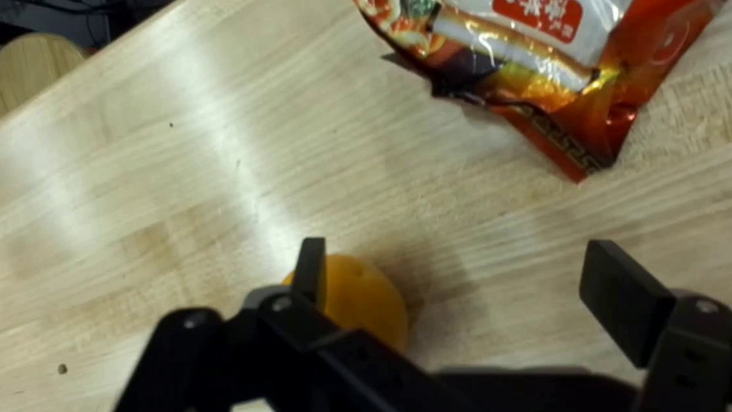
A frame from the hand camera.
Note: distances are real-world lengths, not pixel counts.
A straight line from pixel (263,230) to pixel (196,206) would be 1.6 inches long.
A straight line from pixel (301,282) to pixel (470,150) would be 3.8 inches long.
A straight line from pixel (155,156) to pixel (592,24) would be 8.3 inches long.
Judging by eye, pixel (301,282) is 5.0 inches from the camera.
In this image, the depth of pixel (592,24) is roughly 5.7 inches.
